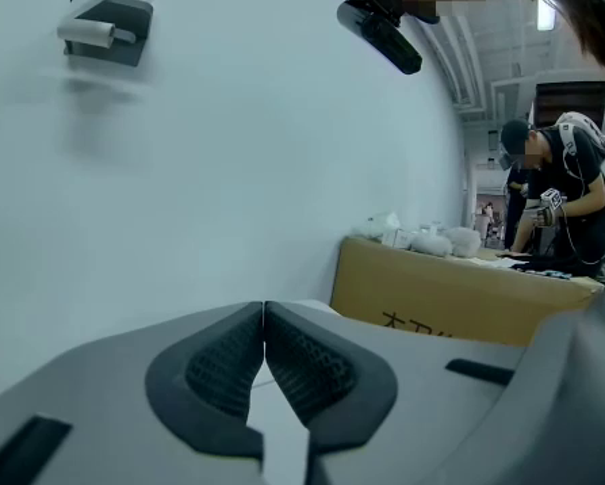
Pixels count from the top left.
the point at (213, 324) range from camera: 3.3 inches
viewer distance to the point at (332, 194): 28.0 inches
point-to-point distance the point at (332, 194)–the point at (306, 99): 13.0 inches
